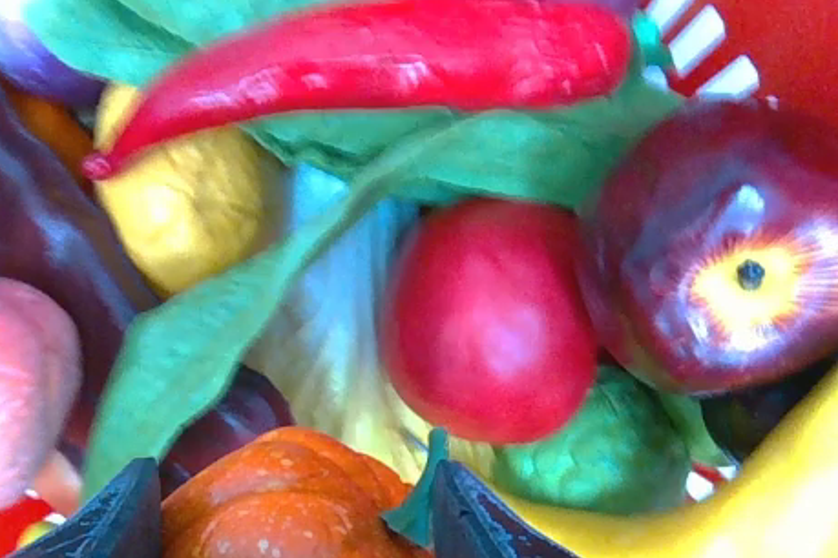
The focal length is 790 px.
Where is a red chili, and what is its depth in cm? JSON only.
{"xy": [426, 46], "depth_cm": 20.5}
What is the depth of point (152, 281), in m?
0.258
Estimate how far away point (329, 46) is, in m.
0.205
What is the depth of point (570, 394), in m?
0.241
